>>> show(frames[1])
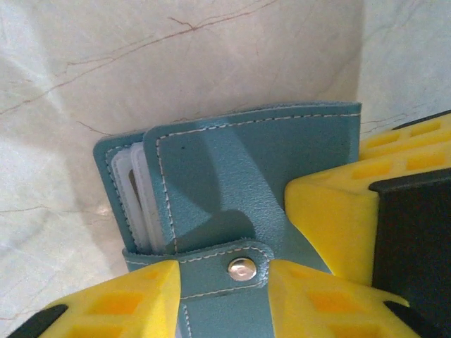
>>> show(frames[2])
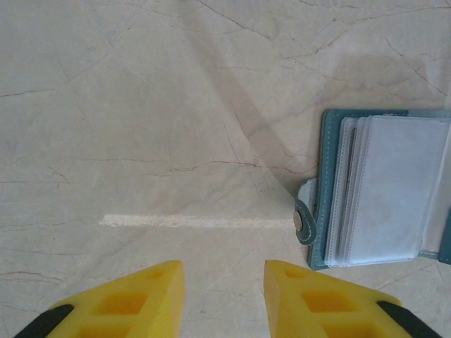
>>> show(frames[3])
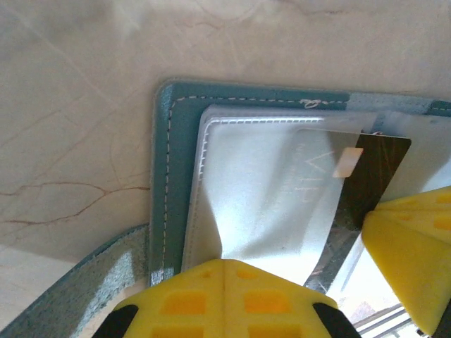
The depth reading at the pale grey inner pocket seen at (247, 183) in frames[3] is 8 cm.
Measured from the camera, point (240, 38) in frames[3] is 6 cm away.
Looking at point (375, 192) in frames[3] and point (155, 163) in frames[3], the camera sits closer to point (155, 163) in frames[3].
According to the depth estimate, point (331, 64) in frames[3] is 8 cm from the camera.
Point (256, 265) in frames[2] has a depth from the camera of 17 cm.
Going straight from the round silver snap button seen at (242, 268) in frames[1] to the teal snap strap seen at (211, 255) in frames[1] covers 1 cm.
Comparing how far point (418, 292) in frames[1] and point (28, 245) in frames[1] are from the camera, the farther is point (28, 245) in frames[1].
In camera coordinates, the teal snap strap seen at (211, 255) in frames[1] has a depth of 9 cm.
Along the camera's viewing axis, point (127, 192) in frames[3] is 7 cm out.
